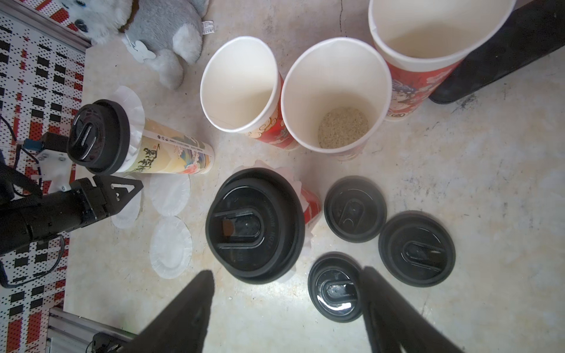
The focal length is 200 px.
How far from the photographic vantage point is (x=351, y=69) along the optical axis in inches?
7.10

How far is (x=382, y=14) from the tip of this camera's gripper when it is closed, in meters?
0.203

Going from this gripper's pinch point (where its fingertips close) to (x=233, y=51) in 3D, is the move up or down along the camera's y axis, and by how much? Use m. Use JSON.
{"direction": "up", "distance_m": 0.170}

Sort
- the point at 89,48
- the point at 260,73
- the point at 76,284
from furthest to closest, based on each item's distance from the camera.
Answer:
the point at 89,48
the point at 76,284
the point at 260,73

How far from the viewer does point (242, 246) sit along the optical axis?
157mm

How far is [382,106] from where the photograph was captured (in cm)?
15.1

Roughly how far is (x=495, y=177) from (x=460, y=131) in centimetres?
6.8

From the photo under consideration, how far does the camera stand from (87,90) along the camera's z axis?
1.909 ft

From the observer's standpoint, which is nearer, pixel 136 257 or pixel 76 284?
pixel 136 257

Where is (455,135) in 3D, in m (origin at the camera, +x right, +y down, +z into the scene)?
(0.233, -0.049, 0.270)

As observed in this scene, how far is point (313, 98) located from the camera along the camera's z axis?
0.716 ft

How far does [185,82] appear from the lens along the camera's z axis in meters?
0.451

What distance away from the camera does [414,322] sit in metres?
0.065

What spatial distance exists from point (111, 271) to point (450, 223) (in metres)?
0.695

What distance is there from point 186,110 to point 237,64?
0.277m

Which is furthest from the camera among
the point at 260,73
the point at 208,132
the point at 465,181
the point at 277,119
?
the point at 208,132

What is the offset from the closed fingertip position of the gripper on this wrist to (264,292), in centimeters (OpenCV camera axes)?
(-3.5, 14.2, 24.8)

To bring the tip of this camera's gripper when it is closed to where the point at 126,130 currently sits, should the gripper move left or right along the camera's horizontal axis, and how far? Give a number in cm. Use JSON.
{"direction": "left", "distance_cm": 19.1}

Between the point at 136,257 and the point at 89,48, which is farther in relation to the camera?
the point at 89,48

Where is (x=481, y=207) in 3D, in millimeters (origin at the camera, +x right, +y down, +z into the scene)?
(254, 41, 254)

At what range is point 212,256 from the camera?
15.17 inches

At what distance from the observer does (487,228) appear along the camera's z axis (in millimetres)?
250

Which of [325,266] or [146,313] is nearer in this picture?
[325,266]

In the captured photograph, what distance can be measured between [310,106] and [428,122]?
0.612ft

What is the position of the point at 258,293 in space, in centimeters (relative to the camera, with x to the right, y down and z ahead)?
(-4.6, 19.6, 34.8)

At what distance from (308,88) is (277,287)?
297 millimetres

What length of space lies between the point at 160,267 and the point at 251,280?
37.4 centimetres
